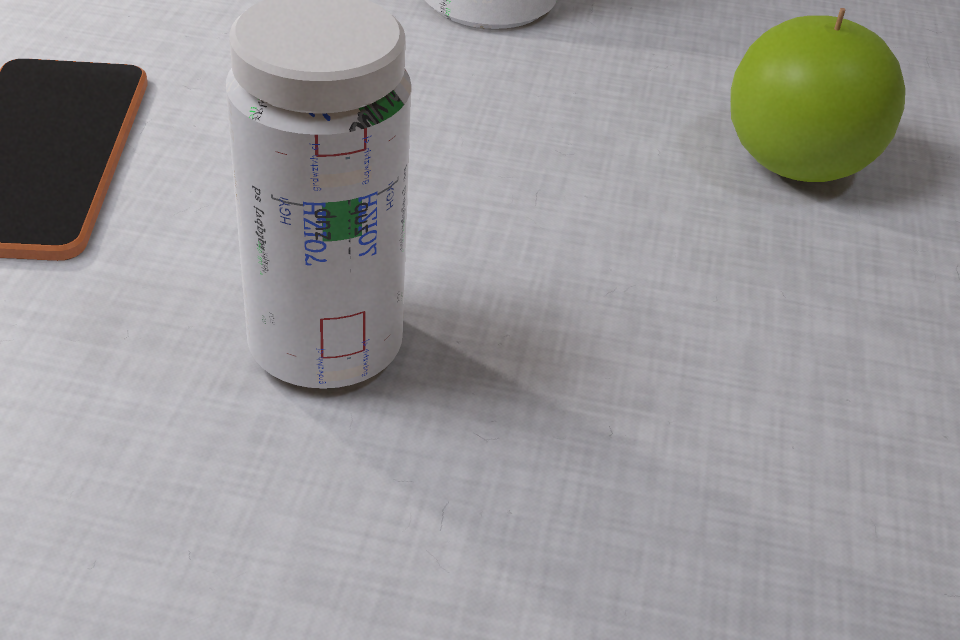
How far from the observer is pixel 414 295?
509 mm

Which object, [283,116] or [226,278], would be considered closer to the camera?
[283,116]

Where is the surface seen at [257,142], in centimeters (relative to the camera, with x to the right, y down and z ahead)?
(-7.2, -5.8, 38.7)

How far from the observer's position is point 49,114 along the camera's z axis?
57.5 cm

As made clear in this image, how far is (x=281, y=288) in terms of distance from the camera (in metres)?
0.426

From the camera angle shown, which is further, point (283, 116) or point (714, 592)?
point (714, 592)

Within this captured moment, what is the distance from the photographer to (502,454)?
446mm

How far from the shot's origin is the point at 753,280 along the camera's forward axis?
53.2 cm

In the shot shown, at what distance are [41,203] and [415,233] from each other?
0.165m

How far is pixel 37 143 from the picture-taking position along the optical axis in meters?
0.557

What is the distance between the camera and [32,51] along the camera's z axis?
2.072 ft

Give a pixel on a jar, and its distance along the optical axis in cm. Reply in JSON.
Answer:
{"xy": [320, 185], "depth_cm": 39.2}

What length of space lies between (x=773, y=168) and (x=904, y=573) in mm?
225

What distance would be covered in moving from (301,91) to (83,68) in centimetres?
28.4

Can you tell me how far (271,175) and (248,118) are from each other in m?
0.020

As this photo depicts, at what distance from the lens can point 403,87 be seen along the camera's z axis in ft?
1.308

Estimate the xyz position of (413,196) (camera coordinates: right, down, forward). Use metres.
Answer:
(-0.031, -0.058, 0.561)

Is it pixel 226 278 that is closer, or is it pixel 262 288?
pixel 262 288
